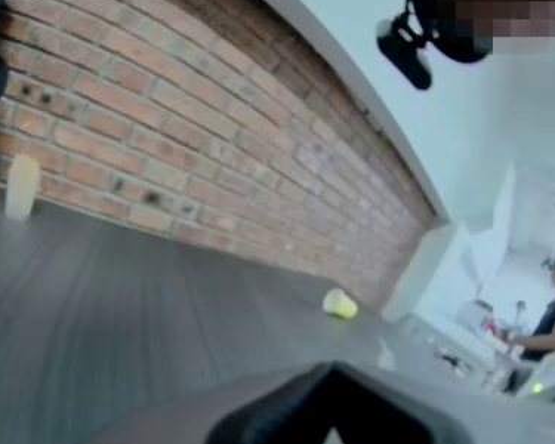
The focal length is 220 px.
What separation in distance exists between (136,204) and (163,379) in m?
0.450

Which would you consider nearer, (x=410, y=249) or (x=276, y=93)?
(x=276, y=93)

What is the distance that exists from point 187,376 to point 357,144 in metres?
0.843

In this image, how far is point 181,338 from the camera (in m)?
0.281

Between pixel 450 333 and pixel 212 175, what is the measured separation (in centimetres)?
146.0

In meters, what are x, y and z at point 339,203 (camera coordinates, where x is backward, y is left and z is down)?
(-0.849, -0.239, -0.076)

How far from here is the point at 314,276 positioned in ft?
2.945

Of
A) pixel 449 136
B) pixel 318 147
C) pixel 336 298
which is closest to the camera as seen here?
pixel 336 298

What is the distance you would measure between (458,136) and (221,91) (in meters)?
1.119

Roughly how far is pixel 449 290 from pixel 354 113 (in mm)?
2479

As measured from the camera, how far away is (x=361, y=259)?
1.035 meters

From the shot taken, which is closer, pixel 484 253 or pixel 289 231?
pixel 289 231

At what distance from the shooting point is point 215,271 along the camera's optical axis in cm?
53.3

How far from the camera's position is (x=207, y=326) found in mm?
331

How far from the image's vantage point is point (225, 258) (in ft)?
2.116

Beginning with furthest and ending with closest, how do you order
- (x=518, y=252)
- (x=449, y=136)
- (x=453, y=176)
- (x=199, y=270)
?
(x=518, y=252) → (x=453, y=176) → (x=449, y=136) → (x=199, y=270)

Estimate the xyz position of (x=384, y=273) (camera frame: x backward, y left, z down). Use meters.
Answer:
(-1.196, -0.629, 0.300)

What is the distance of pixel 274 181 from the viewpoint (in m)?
0.694

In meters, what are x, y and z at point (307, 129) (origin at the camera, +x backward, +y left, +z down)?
(-0.686, -0.085, -0.293)

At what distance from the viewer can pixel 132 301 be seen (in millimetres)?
306

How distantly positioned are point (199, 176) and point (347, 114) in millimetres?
525

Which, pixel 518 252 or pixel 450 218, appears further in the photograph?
pixel 518 252

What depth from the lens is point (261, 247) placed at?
2.439 feet
